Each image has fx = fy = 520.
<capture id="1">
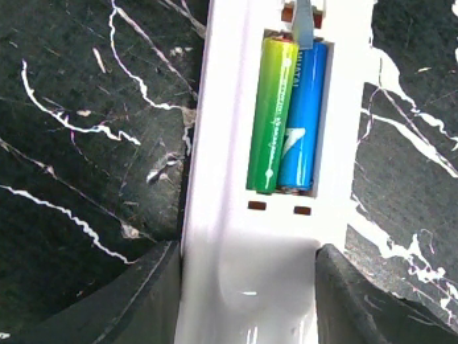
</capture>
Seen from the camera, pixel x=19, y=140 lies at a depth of one hundred fifty-one millimetres.
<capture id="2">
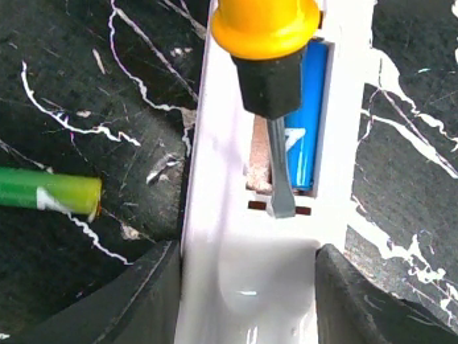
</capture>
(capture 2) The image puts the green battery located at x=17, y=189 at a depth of one hundred forty-six millimetres.
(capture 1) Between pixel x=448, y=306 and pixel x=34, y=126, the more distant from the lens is pixel x=448, y=306.
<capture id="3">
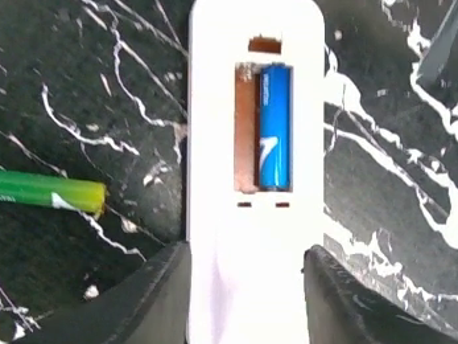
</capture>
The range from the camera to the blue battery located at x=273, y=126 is one hundred eighty-two millimetres.
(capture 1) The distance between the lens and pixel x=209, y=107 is one hundred forty-eight millimetres.
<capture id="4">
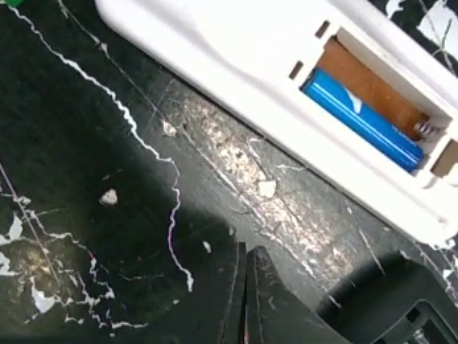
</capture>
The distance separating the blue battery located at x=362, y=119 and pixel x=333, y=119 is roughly eight millimetres.
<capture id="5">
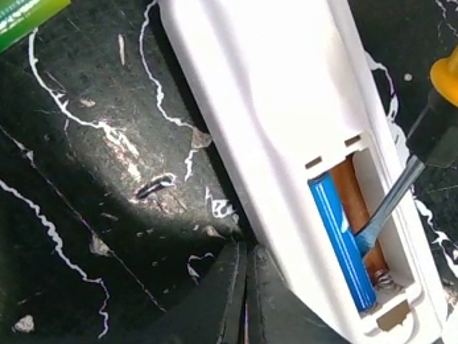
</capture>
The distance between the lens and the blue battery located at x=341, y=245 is one hundred forty-three millimetres.
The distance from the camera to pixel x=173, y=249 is one hundred forty-five millimetres.
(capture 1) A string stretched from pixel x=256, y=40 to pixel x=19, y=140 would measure seventy-four millimetres.
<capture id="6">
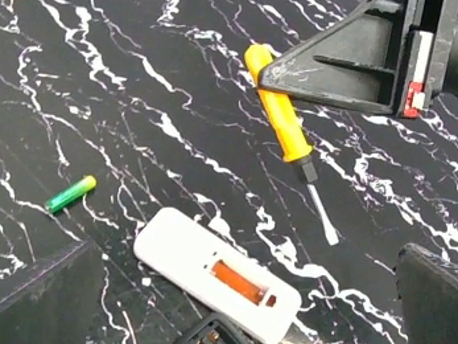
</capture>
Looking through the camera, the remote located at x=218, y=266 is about three hundred ninety-three millimetres away.
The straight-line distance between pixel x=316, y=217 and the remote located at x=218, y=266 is one hundred eighteen millimetres.
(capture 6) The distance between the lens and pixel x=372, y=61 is three hundred fourteen millimetres.
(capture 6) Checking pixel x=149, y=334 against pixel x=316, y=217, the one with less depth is pixel x=149, y=334.
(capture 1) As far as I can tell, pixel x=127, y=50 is one hundred fifty-eight millimetres from the camera.
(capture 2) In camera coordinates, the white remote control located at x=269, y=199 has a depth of one hundred forty-eight millimetres.
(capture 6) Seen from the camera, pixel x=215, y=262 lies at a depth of three hundred ninety-one millimetres.
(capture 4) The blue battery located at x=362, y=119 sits one hundred forty-eight millimetres from the camera.
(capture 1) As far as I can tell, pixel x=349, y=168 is one hundred fifty-four millimetres from the camera.
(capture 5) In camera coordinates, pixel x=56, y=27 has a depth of one hundred twenty-nine millimetres.
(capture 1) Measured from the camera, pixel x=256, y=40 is one hundred forty-six millimetres away.
